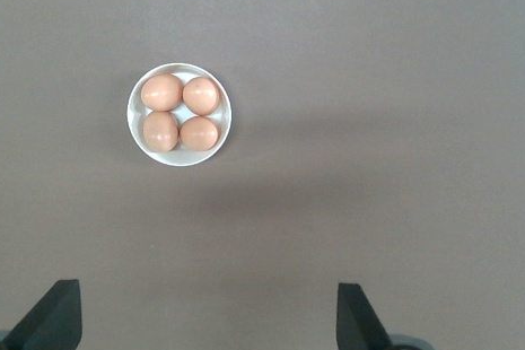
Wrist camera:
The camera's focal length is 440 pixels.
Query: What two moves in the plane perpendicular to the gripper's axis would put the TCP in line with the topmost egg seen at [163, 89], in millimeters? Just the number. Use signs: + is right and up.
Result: [-75, 71]
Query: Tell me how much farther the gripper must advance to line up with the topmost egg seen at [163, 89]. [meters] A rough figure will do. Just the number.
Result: 0.34
